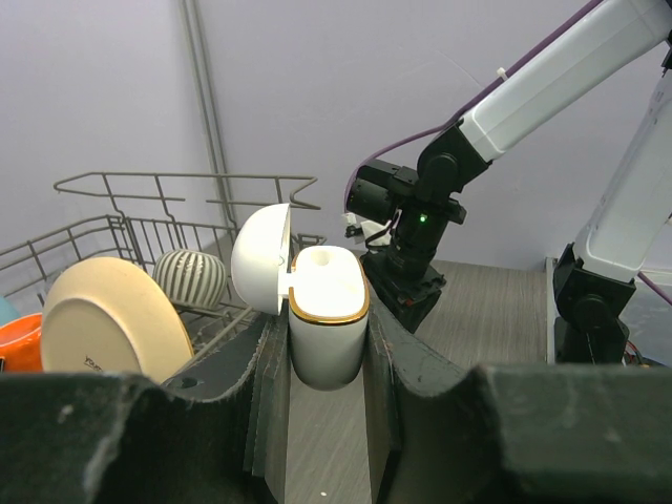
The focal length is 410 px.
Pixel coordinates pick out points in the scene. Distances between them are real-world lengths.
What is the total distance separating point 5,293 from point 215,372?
27.46 inches

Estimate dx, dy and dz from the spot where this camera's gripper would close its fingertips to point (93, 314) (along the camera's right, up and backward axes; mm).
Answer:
(-203, -33, -197)

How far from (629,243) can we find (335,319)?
16.41 inches

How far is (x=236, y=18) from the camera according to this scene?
821mm

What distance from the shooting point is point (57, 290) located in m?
0.374

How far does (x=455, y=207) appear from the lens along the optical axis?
0.460 meters

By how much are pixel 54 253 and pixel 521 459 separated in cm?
78.2

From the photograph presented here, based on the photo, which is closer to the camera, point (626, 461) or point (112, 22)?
point (626, 461)

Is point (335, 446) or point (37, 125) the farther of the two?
point (37, 125)

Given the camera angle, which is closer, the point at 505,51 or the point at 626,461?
the point at 626,461

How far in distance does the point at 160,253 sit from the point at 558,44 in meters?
0.769

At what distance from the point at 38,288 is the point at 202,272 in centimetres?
30.3

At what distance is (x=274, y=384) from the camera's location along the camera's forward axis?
0.087 meters

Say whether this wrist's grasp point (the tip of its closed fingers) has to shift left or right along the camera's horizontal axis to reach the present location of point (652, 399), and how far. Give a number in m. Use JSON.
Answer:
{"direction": "right", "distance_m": 0.029}

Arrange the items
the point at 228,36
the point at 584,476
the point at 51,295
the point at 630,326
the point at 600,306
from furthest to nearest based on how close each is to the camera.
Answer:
the point at 228,36 > the point at 630,326 > the point at 600,306 > the point at 51,295 > the point at 584,476

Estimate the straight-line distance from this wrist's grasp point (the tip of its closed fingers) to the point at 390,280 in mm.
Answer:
377

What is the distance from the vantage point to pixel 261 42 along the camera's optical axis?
821mm

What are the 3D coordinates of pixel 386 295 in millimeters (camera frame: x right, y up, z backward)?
(65, -54, -537)

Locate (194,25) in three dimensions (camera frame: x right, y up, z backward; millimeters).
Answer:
(-295, 473, -845)

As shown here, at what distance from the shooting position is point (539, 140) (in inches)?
27.30

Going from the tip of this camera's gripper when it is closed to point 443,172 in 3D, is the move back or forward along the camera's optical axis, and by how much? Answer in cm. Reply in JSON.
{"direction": "forward", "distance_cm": 27.5}

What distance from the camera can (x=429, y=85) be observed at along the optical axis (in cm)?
72.8

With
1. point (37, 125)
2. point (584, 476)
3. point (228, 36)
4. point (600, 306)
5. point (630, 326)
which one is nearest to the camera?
point (584, 476)

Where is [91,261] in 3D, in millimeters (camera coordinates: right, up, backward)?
(-219, -7, -365)

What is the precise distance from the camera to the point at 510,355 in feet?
1.776

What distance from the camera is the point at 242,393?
0.065 metres

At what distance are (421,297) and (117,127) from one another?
0.615 m
